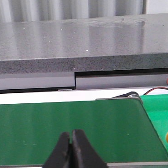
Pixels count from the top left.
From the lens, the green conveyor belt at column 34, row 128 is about 32.8 centimetres away.
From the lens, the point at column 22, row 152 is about 28.3 centimetres away.
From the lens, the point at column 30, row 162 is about 26.8 centimetres away.
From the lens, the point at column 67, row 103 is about 39.0 centimetres away.
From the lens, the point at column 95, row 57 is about 55.6 centimetres away.
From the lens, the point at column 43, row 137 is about 31.0 centimetres away.
